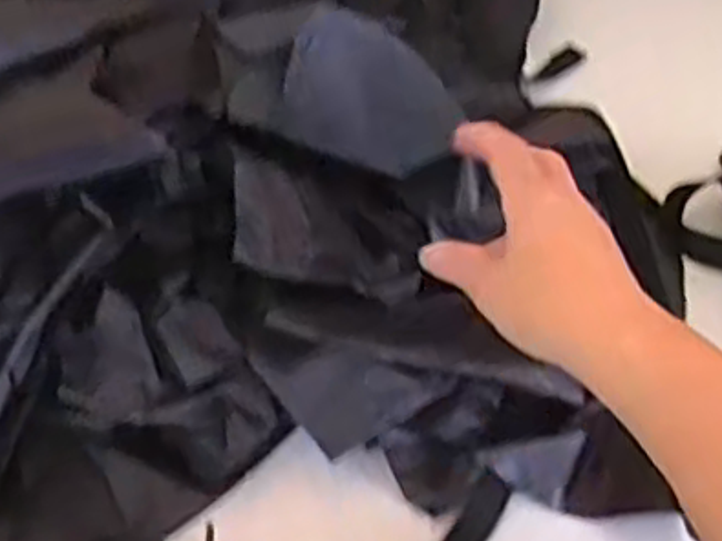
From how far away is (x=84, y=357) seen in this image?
22.54 inches

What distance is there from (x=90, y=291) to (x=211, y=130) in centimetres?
11.3

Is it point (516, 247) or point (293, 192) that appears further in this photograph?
point (293, 192)

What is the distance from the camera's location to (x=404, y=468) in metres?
0.567

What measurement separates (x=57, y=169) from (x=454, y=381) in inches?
9.65

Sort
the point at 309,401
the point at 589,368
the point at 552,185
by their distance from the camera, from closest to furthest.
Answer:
the point at 589,368 → the point at 552,185 → the point at 309,401

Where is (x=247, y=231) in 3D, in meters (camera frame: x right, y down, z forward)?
(-0.060, -0.021, 0.570)

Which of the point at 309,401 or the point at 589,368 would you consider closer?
the point at 589,368

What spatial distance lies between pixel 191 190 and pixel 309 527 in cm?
20.1

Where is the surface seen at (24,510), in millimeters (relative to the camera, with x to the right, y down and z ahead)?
(-177, 128, 566)

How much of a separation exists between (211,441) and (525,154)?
0.751 feet

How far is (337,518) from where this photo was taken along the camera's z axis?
56.2 cm

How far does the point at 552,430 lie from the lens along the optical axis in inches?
23.31

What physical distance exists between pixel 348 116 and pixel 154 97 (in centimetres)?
11.4

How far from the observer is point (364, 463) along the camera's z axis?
23.06 inches

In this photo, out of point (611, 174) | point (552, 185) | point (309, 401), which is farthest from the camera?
point (611, 174)

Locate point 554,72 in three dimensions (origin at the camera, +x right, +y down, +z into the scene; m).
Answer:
(0.155, -0.158, 0.833)

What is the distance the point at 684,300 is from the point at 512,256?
239mm

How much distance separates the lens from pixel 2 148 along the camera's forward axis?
0.586 meters

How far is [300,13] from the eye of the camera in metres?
0.568

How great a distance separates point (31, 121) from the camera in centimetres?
59.5

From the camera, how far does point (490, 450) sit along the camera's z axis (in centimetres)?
56.4

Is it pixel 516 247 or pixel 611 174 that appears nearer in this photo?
pixel 516 247
